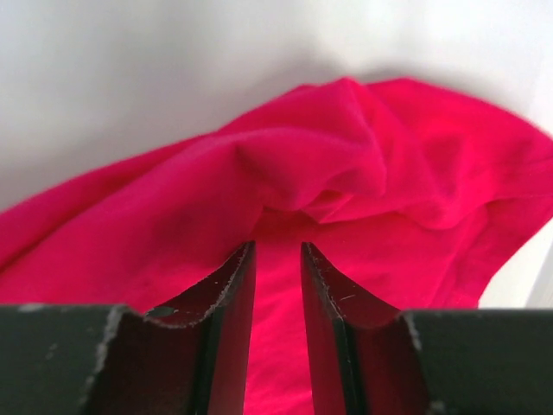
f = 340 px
Taking 0.075 metres as the threshold, is the spot at (402, 33) beyond it from the camera?
(A) No (B) Yes
(B)
Which of the spot at (54, 161) or the spot at (531, 47) is the shorter distance from the camera?
(A) the spot at (531, 47) (B) the spot at (54, 161)
(B)
how far apart the spot at (353, 111) and the spot at (254, 119)
(A) 0.041 metres (B) 0.025 metres (C) 0.110 metres (D) 0.067 metres
(A)
What's the range from the camera to the spot at (255, 73)?
(A) 0.307 metres (B) 0.146 metres
(B)
